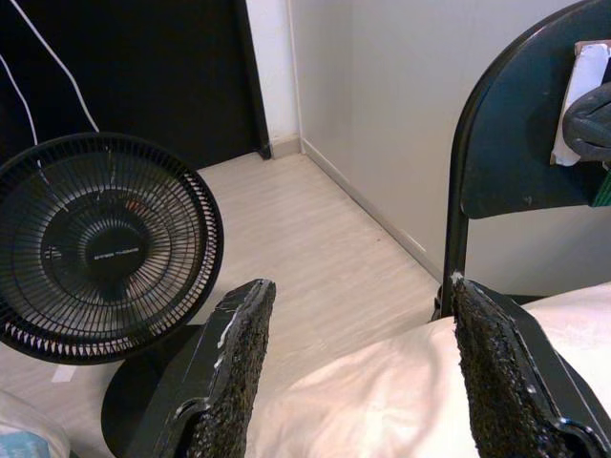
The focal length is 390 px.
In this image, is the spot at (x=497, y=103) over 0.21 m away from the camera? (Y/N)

Y

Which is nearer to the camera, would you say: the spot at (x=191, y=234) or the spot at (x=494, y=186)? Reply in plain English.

For the spot at (x=191, y=234) versus the spot at (x=494, y=186), closer to the camera is the spot at (x=494, y=186).

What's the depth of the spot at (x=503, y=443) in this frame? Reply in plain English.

From the lens, the spot at (x=503, y=443) is about 0.074 m away.

